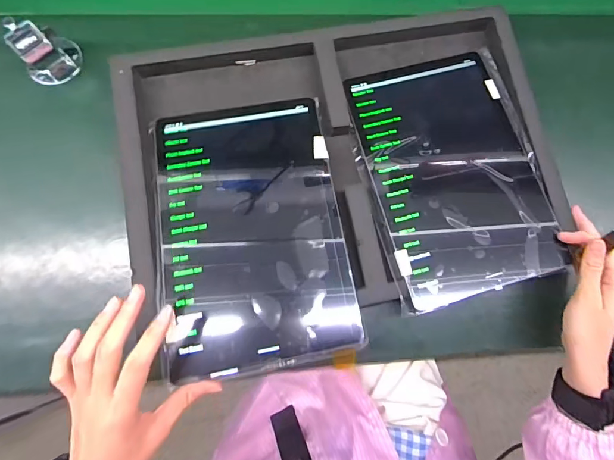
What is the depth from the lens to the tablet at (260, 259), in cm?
38.5
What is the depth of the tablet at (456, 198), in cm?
42.1
